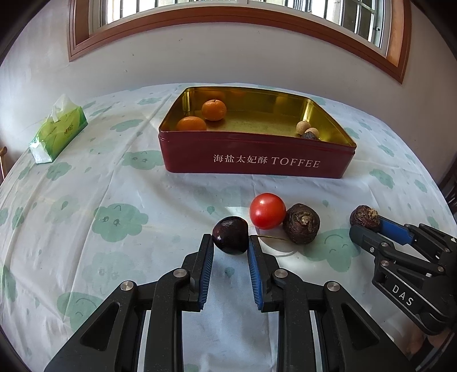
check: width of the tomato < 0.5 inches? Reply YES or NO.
NO
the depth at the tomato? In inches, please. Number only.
5.4
